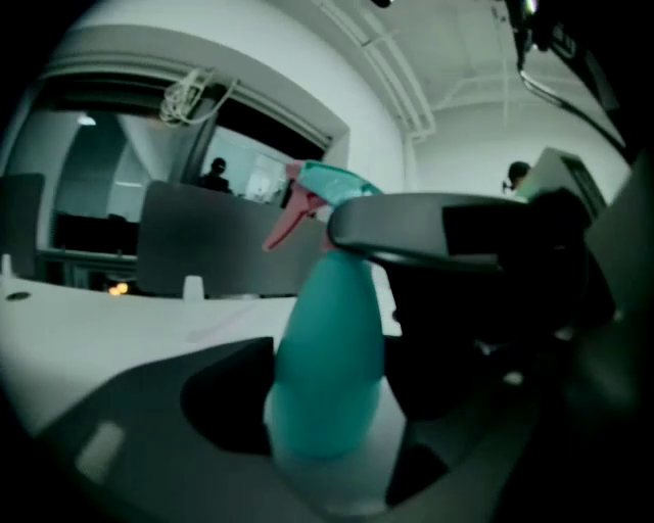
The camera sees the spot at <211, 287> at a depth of 30.0 cm.
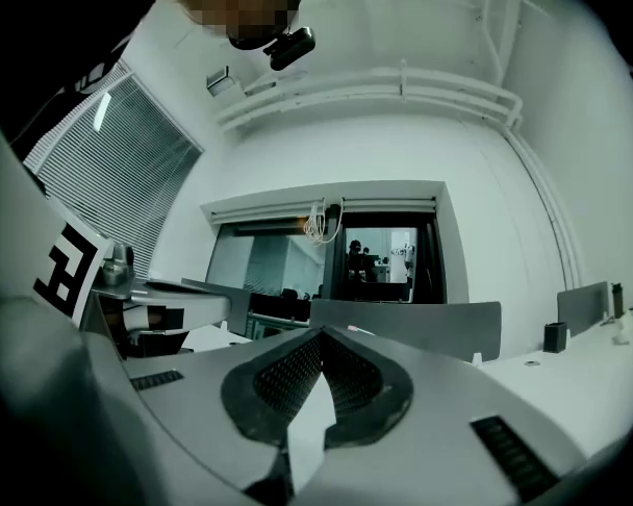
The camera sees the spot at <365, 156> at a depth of 102.3 cm.
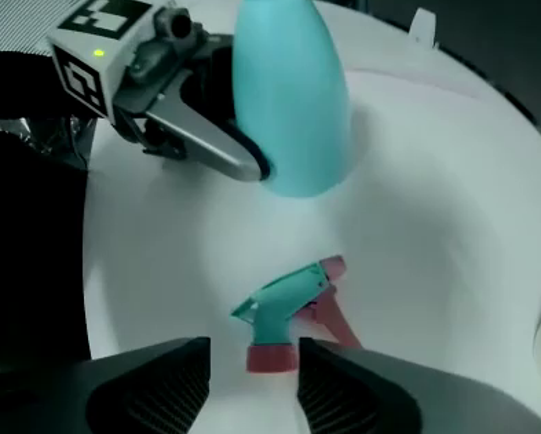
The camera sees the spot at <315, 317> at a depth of 12.7 cm.
